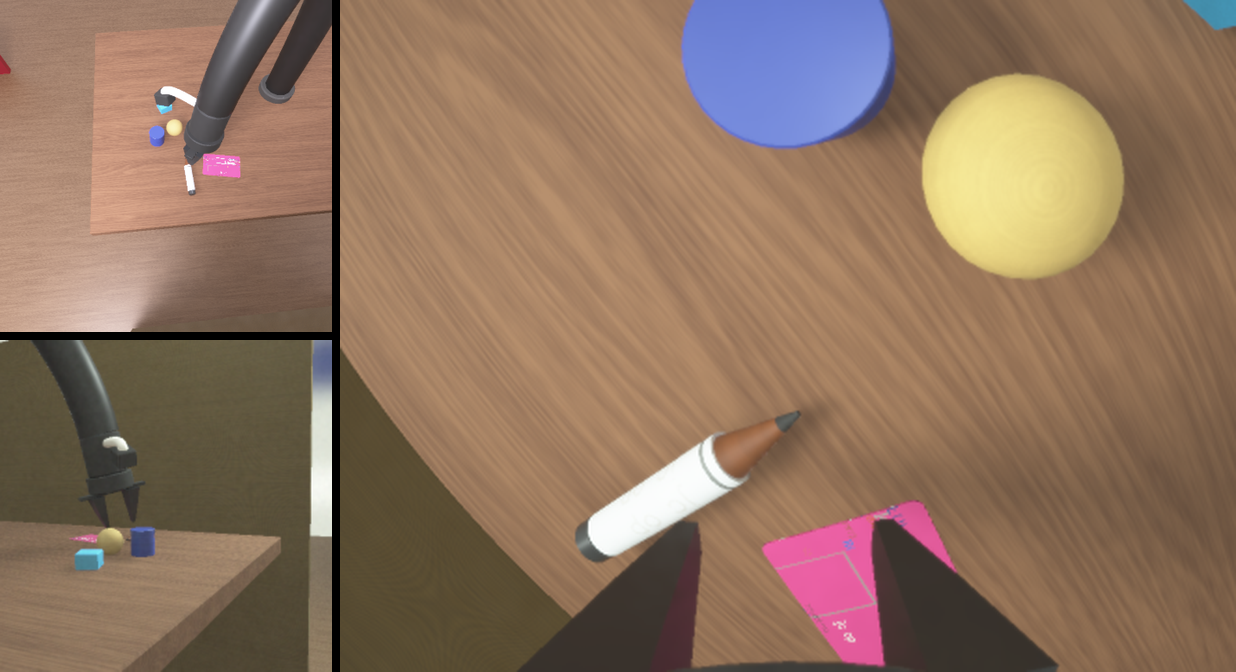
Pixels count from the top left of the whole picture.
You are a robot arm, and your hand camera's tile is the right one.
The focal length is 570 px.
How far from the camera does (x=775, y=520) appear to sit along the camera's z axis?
16.7 centimetres

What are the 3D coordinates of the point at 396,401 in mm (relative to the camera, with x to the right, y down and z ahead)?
(-155, 26, 187)

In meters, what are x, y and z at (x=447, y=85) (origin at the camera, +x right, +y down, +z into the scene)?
(-0.101, -0.074, 0.136)

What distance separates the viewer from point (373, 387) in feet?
0.617

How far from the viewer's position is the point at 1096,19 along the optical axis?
10.1 centimetres

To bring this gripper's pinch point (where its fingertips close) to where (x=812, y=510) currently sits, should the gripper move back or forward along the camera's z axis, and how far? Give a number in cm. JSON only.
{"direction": "forward", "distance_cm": 3.2}

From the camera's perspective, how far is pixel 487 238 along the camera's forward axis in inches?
5.95

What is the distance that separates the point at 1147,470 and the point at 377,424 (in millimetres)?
570

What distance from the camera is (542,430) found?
6.82 inches

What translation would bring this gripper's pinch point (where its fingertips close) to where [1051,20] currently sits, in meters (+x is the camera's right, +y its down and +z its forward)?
(0.059, -0.118, -0.027)

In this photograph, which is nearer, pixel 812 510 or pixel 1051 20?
pixel 1051 20

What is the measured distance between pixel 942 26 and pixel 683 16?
0.060 m

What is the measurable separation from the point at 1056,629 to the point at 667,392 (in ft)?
0.507

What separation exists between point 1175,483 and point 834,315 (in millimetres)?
114

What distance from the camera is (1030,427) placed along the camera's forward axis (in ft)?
0.458

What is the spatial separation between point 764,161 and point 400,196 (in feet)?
0.409

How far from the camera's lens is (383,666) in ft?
1.023

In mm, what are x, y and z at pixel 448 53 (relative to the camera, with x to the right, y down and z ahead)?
(-100, -83, 132)

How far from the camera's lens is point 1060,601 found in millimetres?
159

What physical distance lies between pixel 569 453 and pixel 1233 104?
0.217 m

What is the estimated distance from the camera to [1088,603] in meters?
0.158
